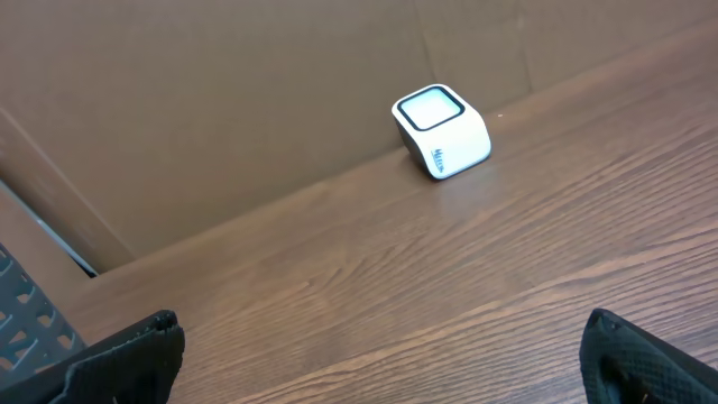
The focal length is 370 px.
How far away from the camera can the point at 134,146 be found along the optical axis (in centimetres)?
61.5

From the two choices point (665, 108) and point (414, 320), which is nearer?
point (414, 320)

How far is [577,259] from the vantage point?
29.4 centimetres

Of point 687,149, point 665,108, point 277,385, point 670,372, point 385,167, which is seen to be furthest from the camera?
point 385,167

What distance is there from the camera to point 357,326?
32.7cm

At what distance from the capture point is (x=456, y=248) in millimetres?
361

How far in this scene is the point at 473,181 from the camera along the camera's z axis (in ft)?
1.47

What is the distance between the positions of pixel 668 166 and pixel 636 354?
1.181ft

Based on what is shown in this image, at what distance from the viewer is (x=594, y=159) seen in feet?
1.28

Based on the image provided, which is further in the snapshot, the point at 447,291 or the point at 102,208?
the point at 102,208

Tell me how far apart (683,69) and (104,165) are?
0.89 metres

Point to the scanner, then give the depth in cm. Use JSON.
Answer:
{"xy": [442, 130], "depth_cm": 45.8}

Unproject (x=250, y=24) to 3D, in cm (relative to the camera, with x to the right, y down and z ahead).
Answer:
(-15.9, -26.1, 52.8)

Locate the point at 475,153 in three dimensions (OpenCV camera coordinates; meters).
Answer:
(0.147, -0.064, 0.467)

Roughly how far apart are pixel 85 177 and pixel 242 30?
0.39 metres

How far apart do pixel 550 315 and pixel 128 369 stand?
26.8 centimetres

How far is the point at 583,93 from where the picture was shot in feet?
1.72

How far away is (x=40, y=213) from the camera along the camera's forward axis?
676mm
